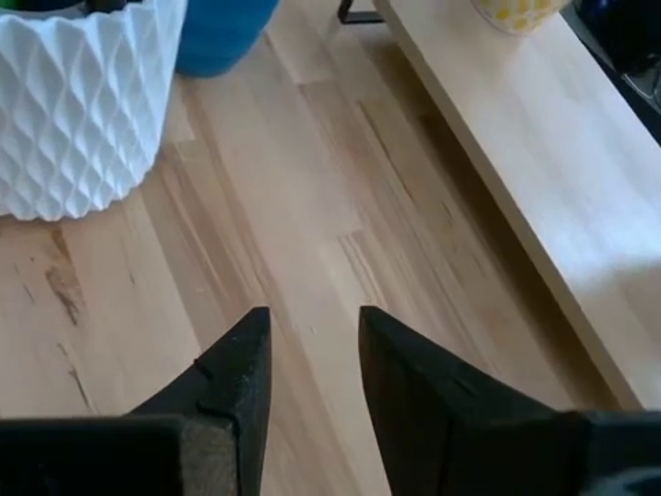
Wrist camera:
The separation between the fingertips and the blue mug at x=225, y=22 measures 21 centimeters.
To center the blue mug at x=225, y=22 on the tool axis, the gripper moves 4 centimeters to the left and 9 centimeters up.
